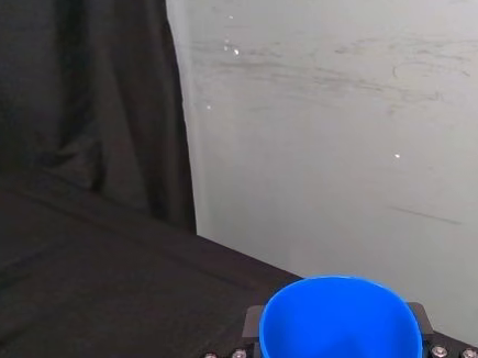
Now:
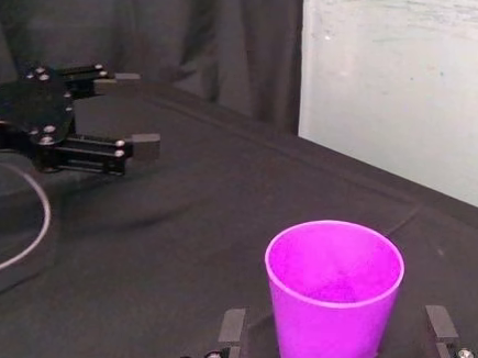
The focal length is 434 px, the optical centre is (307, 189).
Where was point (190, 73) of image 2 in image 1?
[71, 155]
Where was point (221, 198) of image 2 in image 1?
[66, 310]
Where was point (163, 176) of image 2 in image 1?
[10, 290]
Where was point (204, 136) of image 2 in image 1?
[68, 234]
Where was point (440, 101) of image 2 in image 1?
[314, 163]
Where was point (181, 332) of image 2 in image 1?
out of view
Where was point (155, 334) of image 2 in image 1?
out of view
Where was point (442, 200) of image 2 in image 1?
[288, 281]
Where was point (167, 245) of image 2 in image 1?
out of view
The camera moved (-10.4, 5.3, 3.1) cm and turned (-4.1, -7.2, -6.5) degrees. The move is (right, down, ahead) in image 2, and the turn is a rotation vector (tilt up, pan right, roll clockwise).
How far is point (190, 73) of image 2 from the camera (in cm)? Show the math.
Same point in image 1: (71, 155)
Lens distortion: small
Corrected for the turn = (71, 155) rotated by (4.1, 7.2, 6.5) degrees = (142, 104)
Shift in x = 142 − 190 = -48 px
Pixels from centre = 142 − 307 = -165 px
Depth = (focal length × move right − pixels from centre × move ahead) / shift = (434 × (-10.4) − (-165) × 3.1) / (-48) = (-4513.6 − (-511.5)) / (-48) = -4002.1 / (-48) = 83.4 cm
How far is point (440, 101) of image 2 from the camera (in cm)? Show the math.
Same point in image 1: (314, 163)
Lens distortion: small
Corrected for the turn = (314, 163) rotated by (4.1, 7.2, 6.5) degrees = (374, 135)
Shift in x = 374 − 440 = -66 px
Pixels from centre = 374 − 307 = 67 px
Depth = (focal length × move right − pixels from centre × move ahead) / shift = (434 × (-10.4) − 67 × 3.1) / (-66) = (-4513.6 − 207.7) / (-66) = -4721.3 / (-66) = 71.5 cm
